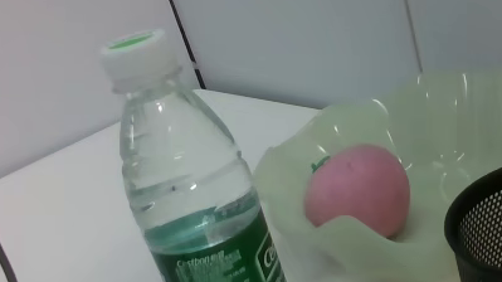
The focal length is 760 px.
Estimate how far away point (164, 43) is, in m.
0.336
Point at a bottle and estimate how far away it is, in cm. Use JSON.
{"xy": [193, 195], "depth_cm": 35.1}
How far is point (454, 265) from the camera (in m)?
0.404
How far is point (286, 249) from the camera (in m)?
0.502
